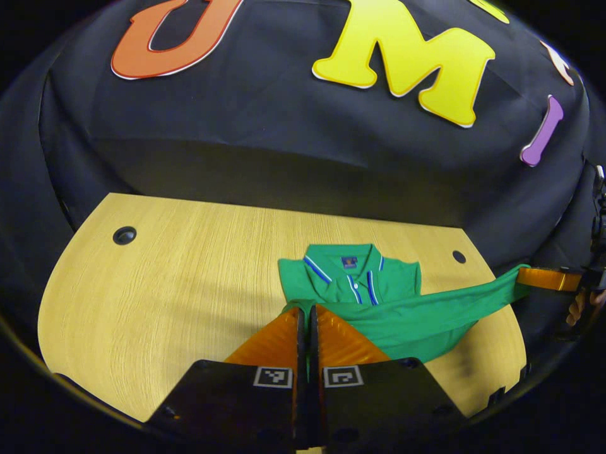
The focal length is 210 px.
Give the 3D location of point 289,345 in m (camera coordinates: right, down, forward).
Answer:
(-0.008, 0.072, 0.091)

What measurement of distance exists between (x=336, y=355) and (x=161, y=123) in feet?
1.37

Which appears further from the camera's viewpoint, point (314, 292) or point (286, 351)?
point (314, 292)

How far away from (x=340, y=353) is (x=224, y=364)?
57mm

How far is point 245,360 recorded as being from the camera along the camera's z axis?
7.6 cm

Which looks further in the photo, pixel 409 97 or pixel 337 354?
pixel 409 97

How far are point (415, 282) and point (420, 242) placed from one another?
0.526ft

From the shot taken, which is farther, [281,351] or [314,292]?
[314,292]

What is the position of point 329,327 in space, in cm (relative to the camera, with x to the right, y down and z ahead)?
(1.6, 7.1, 11.1)

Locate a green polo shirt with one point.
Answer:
(355, 277)

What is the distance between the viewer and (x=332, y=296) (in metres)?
0.31

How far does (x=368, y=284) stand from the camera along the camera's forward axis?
13.10 inches

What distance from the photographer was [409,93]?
221 mm

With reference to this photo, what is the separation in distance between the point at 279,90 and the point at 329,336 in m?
0.33

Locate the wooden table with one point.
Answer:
[166, 284]

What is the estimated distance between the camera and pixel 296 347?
8.9 centimetres

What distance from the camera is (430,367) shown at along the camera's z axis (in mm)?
214

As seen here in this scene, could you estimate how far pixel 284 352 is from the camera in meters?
0.09

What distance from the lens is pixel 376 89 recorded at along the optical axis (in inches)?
8.82
